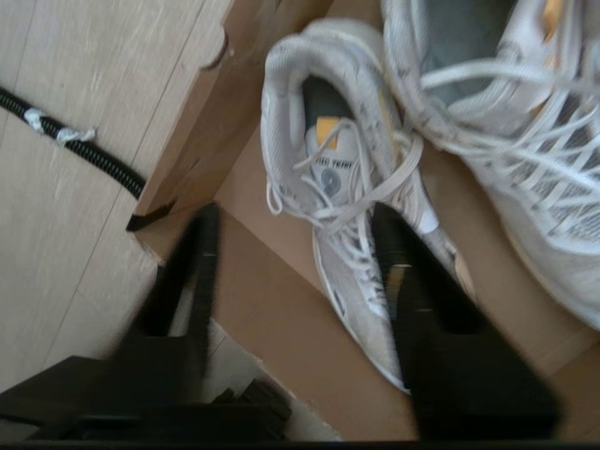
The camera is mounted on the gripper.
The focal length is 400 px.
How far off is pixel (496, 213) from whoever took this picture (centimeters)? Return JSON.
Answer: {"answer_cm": 32.1}
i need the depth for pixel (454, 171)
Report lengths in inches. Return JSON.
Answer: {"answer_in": 12.8}
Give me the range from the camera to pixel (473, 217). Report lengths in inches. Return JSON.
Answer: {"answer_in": 12.9}
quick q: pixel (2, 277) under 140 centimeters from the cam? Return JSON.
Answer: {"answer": true}
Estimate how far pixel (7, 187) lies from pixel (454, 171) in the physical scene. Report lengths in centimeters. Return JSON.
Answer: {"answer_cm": 57.7}
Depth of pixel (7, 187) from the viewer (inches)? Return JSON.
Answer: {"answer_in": 21.0}
